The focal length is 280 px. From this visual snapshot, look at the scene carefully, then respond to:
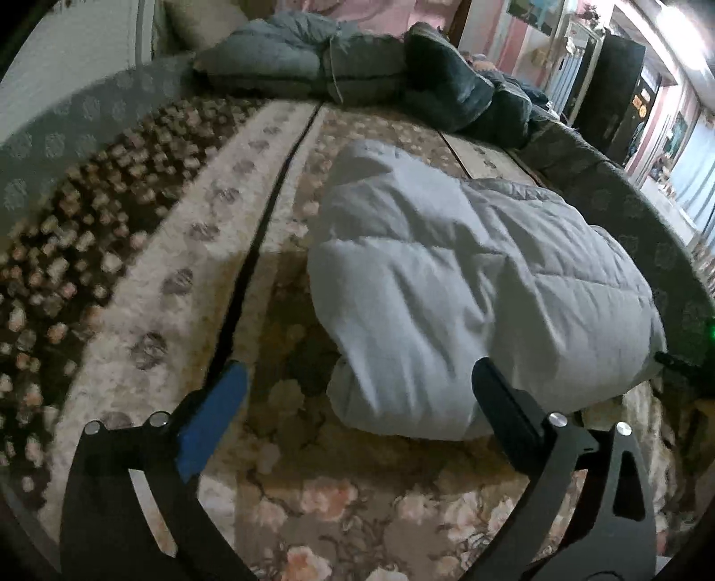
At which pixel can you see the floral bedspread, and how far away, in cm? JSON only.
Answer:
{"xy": [286, 451], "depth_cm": 18.5}

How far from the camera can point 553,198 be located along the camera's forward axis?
0.29 meters

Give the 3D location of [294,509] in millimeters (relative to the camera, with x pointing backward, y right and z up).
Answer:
(-150, -45, -163)

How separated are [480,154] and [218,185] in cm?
78.4

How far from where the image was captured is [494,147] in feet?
2.87

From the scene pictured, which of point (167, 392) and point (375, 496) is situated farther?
point (167, 392)

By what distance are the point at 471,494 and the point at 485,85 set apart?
3.865 feet

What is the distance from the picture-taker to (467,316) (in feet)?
0.55

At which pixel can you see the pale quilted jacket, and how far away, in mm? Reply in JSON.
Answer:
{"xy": [468, 286], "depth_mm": 174}

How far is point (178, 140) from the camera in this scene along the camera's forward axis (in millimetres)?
535

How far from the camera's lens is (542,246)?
19.6cm

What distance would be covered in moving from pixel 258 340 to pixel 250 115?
73.1cm

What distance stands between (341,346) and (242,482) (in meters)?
0.14

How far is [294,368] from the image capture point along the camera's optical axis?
244 millimetres

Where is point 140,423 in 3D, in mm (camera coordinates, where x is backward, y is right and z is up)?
(-167, -192, -122)

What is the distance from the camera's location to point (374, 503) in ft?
0.54

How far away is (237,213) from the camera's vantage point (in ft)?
1.26

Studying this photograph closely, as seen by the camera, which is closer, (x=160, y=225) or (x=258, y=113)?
(x=160, y=225)

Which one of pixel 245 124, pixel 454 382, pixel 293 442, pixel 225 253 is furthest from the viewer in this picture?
pixel 245 124
